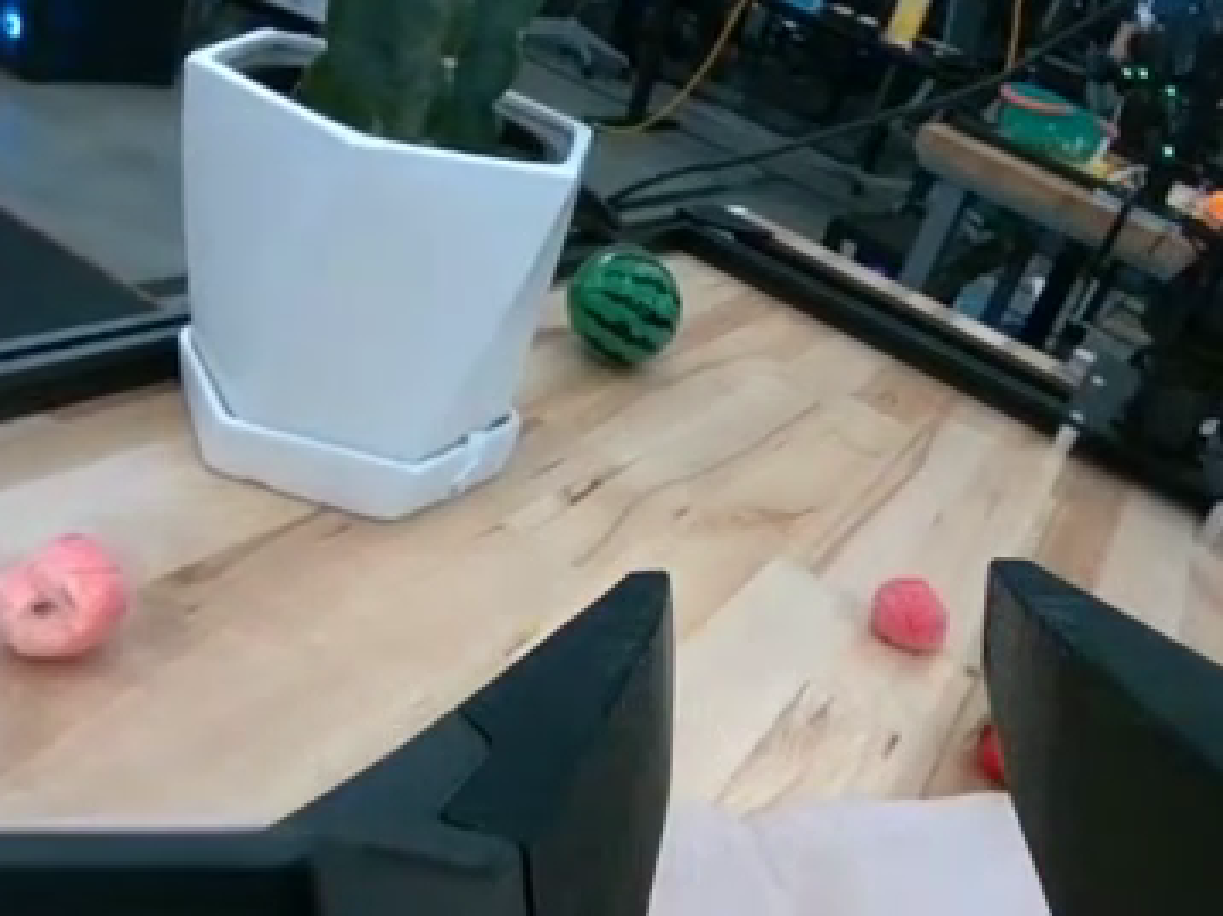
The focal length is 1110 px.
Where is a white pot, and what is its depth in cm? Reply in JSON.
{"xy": [374, 244], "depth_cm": 35.3}
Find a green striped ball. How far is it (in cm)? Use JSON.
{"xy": [623, 292], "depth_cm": 57.9}
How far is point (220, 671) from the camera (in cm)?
31.7
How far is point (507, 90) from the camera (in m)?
0.40
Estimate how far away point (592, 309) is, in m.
0.58
